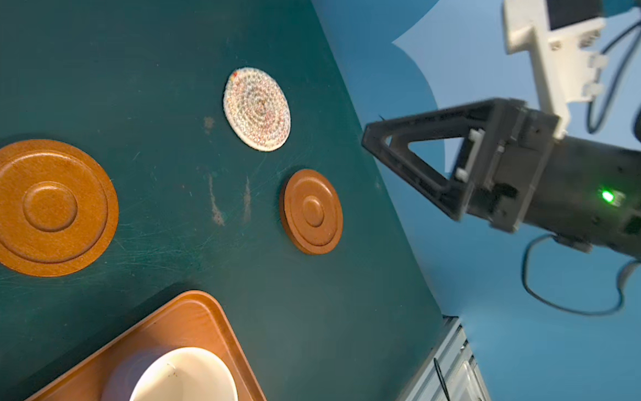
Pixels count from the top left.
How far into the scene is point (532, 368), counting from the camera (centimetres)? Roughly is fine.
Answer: Its depth is about 67 centimetres.
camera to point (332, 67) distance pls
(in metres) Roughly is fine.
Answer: Close to 0.61 metres.
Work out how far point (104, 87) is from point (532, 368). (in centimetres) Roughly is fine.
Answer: It's about 74 centimetres.
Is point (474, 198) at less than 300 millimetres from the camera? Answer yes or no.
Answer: yes
